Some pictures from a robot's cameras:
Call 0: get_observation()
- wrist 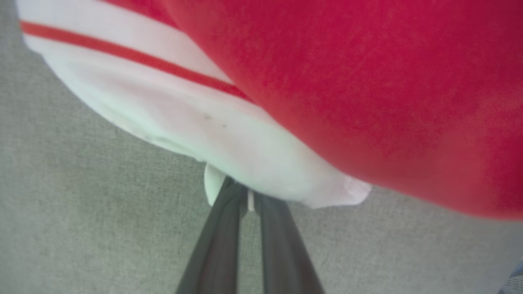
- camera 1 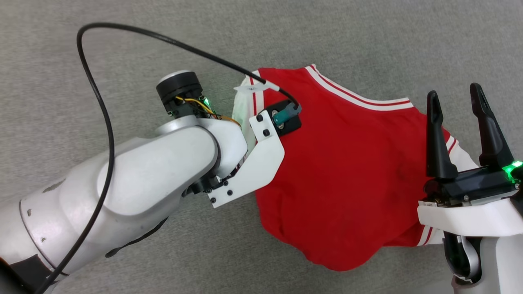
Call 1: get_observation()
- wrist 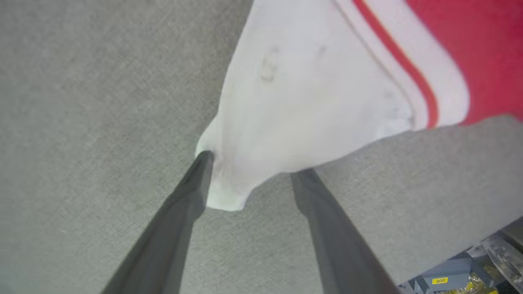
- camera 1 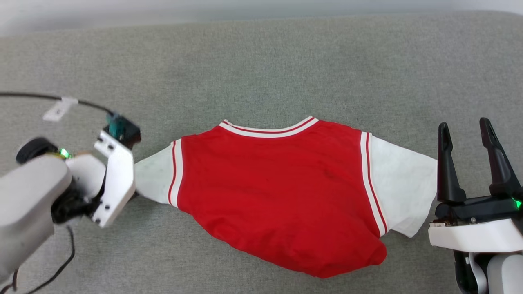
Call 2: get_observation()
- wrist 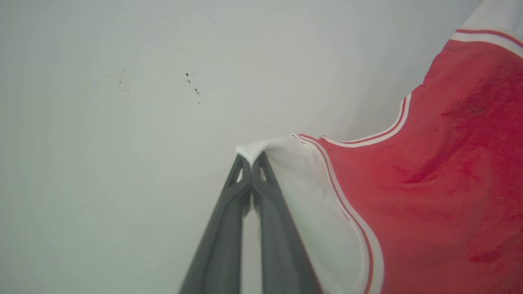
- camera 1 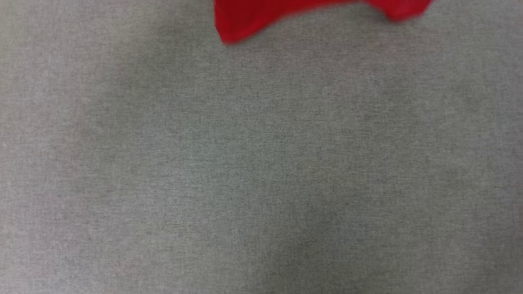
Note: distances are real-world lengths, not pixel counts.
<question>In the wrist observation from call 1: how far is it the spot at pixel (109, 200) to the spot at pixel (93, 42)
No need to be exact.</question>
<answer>~10 centimetres</answer>
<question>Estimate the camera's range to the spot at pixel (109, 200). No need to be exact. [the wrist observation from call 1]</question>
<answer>It's about 13 centimetres away.</answer>
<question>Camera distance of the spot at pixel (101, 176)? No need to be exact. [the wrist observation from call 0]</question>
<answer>I'd say 9 centimetres.</answer>
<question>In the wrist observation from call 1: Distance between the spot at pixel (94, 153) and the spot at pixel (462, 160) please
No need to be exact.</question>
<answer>It's about 23 centimetres.</answer>
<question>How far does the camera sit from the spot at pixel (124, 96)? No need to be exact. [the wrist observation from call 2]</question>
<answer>That's 30 centimetres.</answer>
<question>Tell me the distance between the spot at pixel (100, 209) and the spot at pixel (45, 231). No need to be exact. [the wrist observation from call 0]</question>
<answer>About 4 centimetres.</answer>
